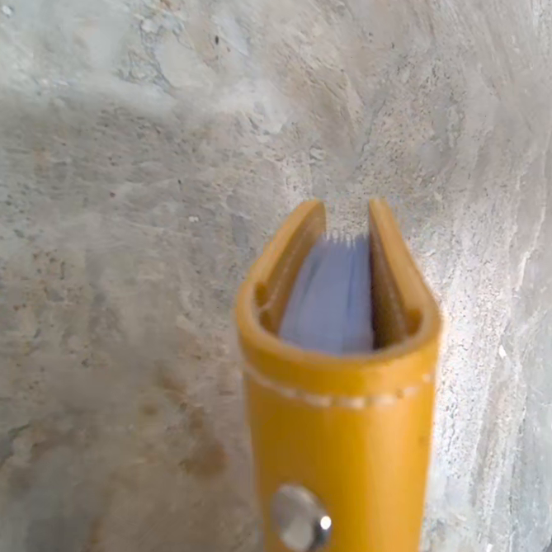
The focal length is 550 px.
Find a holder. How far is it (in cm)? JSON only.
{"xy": [339, 449], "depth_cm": 5.0}
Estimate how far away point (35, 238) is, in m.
0.112
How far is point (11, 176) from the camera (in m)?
0.110
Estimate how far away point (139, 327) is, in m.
0.127
